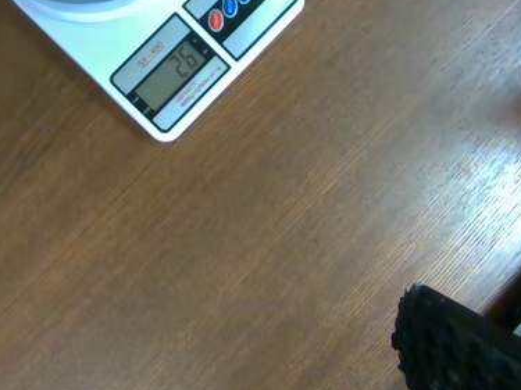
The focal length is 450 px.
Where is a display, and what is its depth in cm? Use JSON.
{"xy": [184, 61], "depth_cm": 31.9}
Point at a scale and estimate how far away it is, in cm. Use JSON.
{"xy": [164, 42], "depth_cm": 31.7}
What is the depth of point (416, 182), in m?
0.331
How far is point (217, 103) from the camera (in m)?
0.334
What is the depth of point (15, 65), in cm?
33.4
